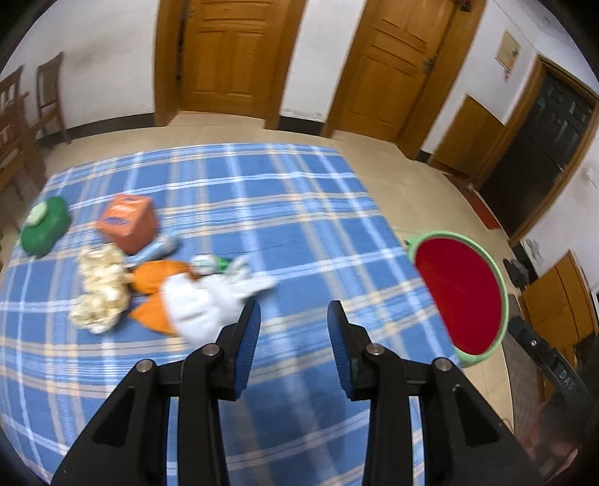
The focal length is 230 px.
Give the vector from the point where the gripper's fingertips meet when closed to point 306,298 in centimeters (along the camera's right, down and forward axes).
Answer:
(0.9, 1.1, 7.6)

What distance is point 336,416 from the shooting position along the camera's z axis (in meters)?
0.144

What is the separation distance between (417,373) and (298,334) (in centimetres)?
12.8

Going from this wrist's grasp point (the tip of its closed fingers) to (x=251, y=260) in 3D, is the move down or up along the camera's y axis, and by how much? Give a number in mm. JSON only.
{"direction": "up", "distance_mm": 22}

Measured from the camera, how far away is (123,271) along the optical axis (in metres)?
0.144

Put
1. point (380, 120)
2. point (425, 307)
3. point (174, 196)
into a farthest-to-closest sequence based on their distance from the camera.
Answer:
point (380, 120)
point (174, 196)
point (425, 307)

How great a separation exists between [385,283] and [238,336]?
191 mm

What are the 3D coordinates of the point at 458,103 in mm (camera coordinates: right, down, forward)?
(1451, -1297, 1377)

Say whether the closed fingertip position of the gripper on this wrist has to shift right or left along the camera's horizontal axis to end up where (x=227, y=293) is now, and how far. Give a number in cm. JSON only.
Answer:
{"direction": "left", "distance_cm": 4.8}

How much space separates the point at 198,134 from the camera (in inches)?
54.55

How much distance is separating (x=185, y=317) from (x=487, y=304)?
1.602ft

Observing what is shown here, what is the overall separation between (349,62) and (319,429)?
1820 mm

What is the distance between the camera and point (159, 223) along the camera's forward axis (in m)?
0.220

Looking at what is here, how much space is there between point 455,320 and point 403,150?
204.5cm

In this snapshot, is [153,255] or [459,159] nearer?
[153,255]

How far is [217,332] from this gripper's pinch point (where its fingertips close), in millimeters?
64

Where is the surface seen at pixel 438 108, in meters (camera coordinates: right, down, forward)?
(1.228, -1.203, 1.441)

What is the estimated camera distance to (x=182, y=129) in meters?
1.401

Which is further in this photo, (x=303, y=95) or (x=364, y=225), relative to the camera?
(x=303, y=95)

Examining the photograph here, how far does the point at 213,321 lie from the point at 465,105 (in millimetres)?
2418

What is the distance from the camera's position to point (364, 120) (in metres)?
1.813

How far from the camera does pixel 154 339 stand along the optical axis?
15.2 centimetres

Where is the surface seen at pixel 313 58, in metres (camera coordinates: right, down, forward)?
(0.113, -1.278, 1.164)

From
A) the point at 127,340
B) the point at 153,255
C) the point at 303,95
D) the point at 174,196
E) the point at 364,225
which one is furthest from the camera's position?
the point at 303,95

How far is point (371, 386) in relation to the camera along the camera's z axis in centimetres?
6.4

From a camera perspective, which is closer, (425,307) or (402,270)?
(425,307)

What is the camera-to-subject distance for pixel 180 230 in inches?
8.68
